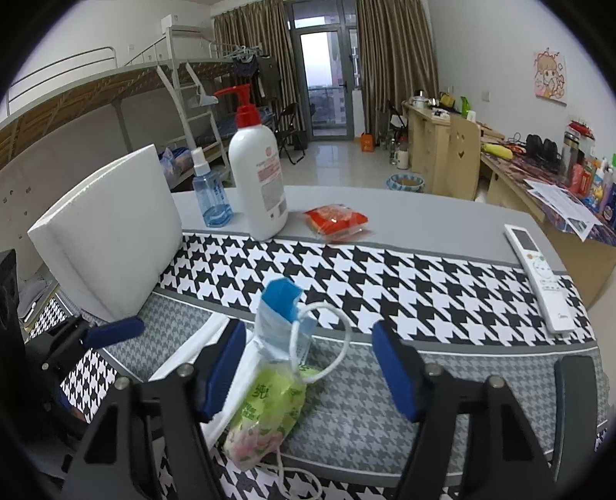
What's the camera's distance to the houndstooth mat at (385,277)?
238 mm or so.
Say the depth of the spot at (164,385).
That's 62 mm.
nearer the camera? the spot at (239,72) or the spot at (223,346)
Closer: the spot at (223,346)
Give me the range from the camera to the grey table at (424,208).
I'd estimate 332 mm.
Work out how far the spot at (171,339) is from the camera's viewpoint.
About 203 mm from the camera.
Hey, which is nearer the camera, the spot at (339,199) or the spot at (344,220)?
That would be the spot at (344,220).
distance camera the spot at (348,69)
Around 2616 mm.
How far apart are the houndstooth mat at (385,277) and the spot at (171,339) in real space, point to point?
Around 232 mm.
